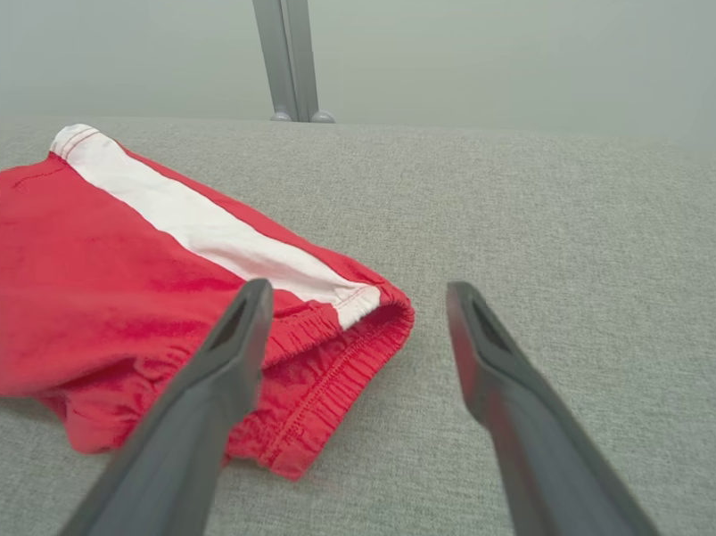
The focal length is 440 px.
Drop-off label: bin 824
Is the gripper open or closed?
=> The gripper is open.
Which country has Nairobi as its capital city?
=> Nairobi is the capital of Kenya.
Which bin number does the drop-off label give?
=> The label gives bin 824.
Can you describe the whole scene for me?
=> A piece of red fabric with a white stripe lies crumpled on a grey textured surface, on the left side of the view. Two grey gripper fingers reach in from the bottom of the photo. Behind the surface is a plain pale backdrop with a grey metal-looking support near the top.
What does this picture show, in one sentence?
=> It shows a robot gripper's view of a red and white piece of clothing or cloth lying on a grey surface.
How far away from the viewer does the metal post located at <285, 26> sit?
=> 627 mm.
